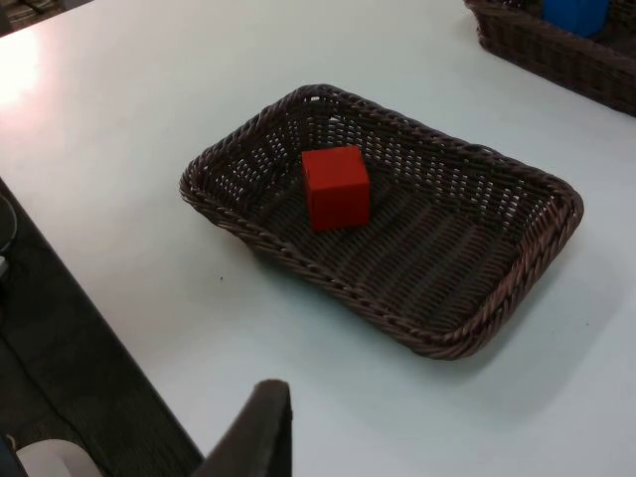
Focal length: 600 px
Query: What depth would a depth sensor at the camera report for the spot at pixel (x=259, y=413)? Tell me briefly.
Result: 9.9 centimeters.
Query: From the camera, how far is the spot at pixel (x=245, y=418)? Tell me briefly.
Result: It's 9.8 centimeters away.
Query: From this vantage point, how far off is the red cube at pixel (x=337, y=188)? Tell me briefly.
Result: About 48.9 centimeters from the camera.
